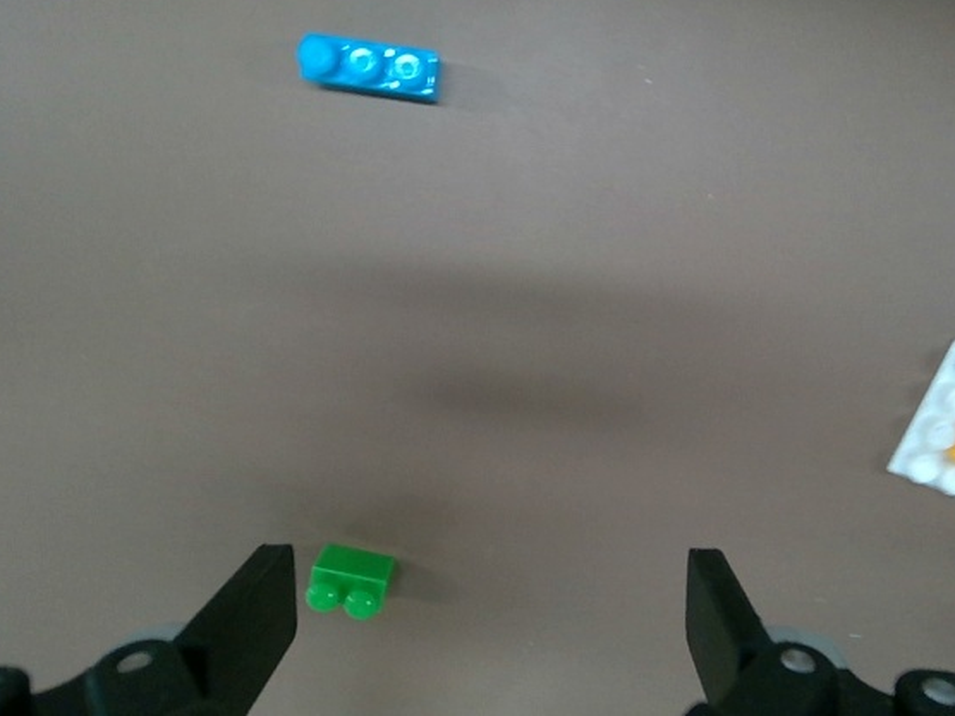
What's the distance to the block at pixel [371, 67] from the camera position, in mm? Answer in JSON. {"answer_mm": 464}
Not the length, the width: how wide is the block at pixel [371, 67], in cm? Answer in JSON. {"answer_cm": 3.7}
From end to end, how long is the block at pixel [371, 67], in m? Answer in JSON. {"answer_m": 0.098}
